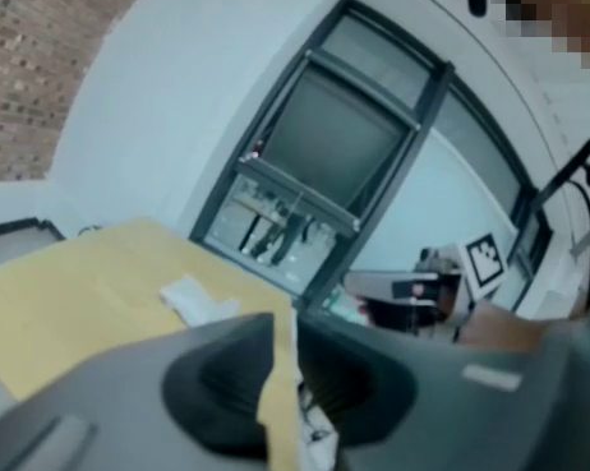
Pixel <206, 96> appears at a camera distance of 0.70 meters.
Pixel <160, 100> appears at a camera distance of 0.68 meters.
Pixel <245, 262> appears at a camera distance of 1.48 meters.
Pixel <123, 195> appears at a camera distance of 0.78 meters.
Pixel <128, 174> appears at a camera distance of 0.76 meters.
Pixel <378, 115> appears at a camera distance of 1.11 meters.
